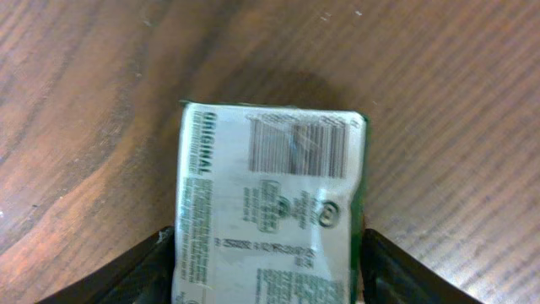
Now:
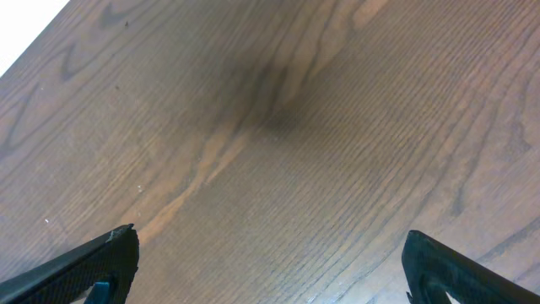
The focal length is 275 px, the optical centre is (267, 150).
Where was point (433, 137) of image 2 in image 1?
out of view
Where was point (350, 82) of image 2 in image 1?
out of view
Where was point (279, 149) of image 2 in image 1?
[368, 45]
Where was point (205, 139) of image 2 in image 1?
[151, 20]
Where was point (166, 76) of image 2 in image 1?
out of view
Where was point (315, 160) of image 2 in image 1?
[481, 77]
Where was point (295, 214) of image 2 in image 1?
[410, 228]
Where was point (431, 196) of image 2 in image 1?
out of view
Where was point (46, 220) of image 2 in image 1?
out of view
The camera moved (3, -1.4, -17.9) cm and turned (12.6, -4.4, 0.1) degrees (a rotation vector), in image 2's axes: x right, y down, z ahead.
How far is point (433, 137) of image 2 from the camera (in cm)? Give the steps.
Match in image 1: out of view, so can't triangulate
Estimated depth ≈ 24.3 cm
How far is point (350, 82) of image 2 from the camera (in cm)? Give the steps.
Match in image 1: out of view, so can't triangulate
Estimated depth ≈ 27.0 cm
